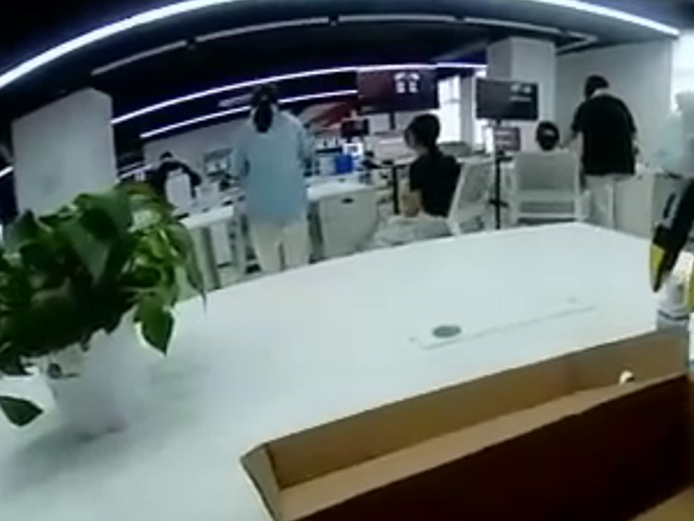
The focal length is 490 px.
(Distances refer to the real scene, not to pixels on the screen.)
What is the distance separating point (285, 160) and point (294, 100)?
13.655 feet

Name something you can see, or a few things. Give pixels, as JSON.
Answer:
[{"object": "potted plant", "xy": [75, 288]}]

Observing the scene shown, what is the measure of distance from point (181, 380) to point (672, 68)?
223.58 inches

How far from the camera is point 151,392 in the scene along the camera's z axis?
645mm

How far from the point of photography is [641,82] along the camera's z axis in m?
4.735

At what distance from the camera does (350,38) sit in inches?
224.32

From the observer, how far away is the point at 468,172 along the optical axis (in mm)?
2498

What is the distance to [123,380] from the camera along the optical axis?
0.570 m

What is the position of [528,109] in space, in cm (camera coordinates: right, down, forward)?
(130.5, -125.9, 360.1)

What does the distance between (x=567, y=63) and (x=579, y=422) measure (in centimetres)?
669.5

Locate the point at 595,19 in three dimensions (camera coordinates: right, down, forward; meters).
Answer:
(2.365, -2.929, 4.583)

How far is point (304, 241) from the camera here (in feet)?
9.948

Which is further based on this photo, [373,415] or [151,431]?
[151,431]

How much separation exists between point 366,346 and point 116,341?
330 mm

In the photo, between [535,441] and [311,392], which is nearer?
[535,441]

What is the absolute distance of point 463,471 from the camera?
240 millimetres

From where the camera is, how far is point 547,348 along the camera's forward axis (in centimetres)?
53.9
